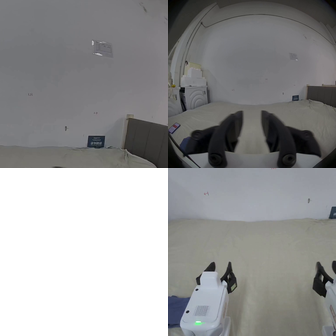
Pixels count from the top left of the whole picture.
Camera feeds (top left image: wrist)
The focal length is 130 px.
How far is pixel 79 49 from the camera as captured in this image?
1240mm

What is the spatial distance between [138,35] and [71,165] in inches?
59.91

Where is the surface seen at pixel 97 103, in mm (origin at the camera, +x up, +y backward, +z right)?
(-174, -1219, 126)

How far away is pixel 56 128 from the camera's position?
42.51 inches

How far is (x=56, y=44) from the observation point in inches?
46.62

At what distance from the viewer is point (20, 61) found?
1070 mm

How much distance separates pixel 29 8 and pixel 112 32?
2.900 feet

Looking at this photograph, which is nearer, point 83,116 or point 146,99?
point 83,116

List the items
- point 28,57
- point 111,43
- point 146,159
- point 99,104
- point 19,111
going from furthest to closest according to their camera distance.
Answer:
point 111,43, point 99,104, point 28,57, point 19,111, point 146,159

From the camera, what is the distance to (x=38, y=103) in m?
1.065

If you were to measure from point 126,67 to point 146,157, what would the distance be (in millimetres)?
868

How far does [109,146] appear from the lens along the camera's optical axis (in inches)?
47.30

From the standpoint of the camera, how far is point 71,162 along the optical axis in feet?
2.429

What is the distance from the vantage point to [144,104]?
137.6cm

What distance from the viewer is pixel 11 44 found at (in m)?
1.067

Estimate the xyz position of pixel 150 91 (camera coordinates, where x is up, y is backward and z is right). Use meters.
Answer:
(-0.045, -1.421, 0.769)

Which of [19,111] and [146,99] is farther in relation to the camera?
[146,99]

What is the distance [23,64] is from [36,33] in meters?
0.333

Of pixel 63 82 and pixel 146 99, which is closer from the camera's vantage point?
pixel 63 82

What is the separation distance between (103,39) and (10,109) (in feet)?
3.699

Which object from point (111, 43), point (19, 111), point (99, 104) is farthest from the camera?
point (111, 43)

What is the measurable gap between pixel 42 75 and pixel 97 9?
988 millimetres

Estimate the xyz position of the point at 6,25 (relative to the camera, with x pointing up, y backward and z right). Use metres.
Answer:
(0.628, -1.077, -0.696)
